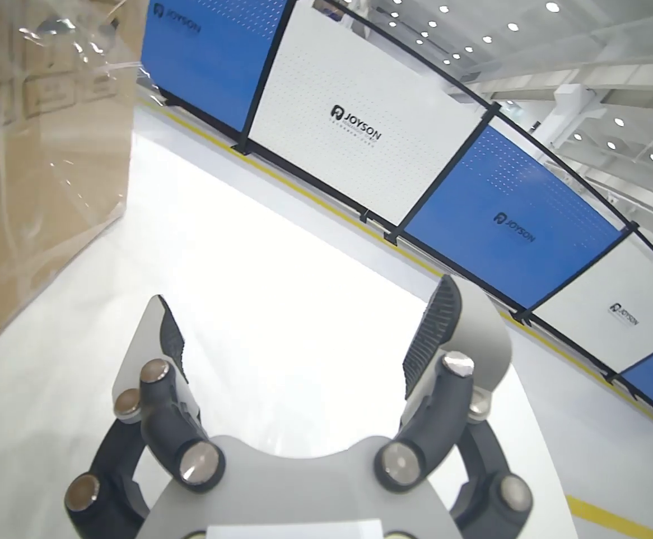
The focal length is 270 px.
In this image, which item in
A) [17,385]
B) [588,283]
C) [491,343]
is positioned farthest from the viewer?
[588,283]

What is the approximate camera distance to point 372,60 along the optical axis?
5.850 ft

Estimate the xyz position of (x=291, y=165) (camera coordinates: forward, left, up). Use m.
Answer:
(2.253, 0.303, 0.852)

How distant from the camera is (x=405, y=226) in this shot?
7.692 feet

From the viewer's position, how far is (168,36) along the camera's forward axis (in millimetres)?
1857

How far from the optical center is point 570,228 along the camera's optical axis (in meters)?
2.081

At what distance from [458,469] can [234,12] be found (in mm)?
2571

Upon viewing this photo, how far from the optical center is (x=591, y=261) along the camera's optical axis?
2.178m

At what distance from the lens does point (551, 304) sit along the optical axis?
95.72 inches

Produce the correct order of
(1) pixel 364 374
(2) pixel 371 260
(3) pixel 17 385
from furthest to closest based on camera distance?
(2) pixel 371 260
(1) pixel 364 374
(3) pixel 17 385

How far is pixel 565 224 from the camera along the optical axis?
2.073 metres

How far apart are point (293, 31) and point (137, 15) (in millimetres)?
2174

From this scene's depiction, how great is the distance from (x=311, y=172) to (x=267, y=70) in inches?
31.84

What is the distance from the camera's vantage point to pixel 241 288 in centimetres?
23.9

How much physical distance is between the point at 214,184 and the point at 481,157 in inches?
85.97

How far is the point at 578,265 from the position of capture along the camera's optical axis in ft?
7.273

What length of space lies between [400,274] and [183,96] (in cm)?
222.7

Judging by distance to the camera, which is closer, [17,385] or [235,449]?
[235,449]

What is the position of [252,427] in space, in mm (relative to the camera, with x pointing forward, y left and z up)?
(167, 46, -100)

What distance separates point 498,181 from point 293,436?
2.389 meters

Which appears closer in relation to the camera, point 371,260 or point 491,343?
point 491,343

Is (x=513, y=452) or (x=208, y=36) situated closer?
(x=513, y=452)

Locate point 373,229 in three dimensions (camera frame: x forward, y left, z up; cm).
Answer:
(219.3, -36.5, 28.9)
